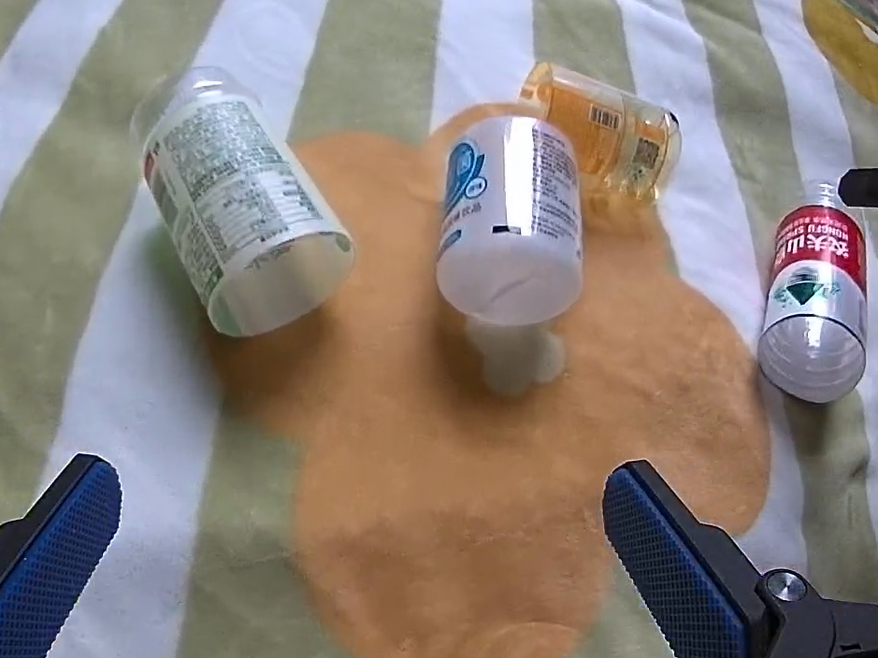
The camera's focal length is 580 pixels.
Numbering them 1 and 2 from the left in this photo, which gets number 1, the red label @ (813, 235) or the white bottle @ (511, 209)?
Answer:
The white bottle.
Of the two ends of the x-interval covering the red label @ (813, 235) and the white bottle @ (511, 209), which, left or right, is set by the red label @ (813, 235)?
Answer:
Right.
